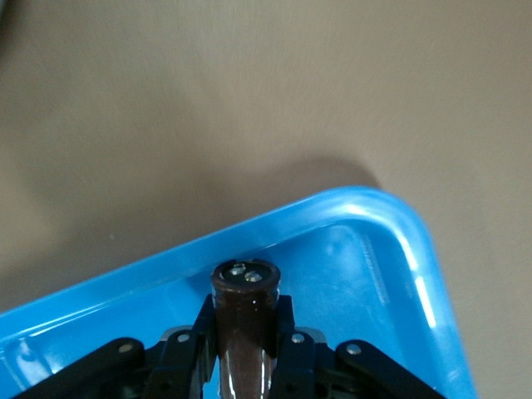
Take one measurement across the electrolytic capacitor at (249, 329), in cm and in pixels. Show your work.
Physical size ≈ 2.4 cm
Edge pixels: (218, 329), (275, 329)
Size in the image = 275 - 218 = 57 px
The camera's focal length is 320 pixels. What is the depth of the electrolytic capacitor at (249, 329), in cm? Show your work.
Depth = focal length · physical size / size in the image = 320 · 2.4 / 57 = 13.5 cm
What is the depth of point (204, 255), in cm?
14.4
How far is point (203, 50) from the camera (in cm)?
14.8
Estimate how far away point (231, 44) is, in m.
0.148
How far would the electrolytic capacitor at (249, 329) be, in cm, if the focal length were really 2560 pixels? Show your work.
Depth = focal length · physical size / size in the image = 2560 · 2.4 / 57 = 107.8 cm
